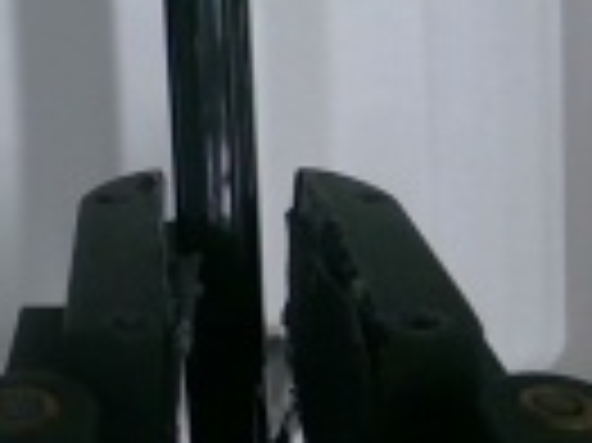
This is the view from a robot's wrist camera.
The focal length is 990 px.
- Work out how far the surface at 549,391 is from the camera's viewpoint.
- 7.6 cm.
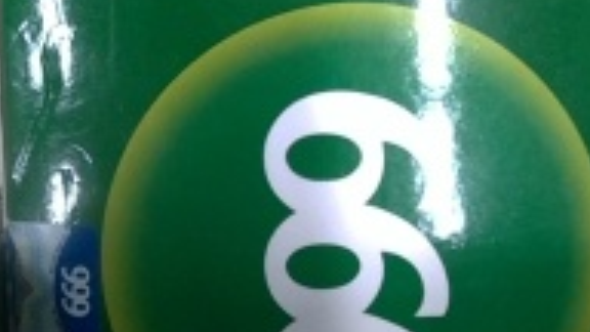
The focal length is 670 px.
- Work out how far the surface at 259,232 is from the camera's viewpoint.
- 7.2 cm.
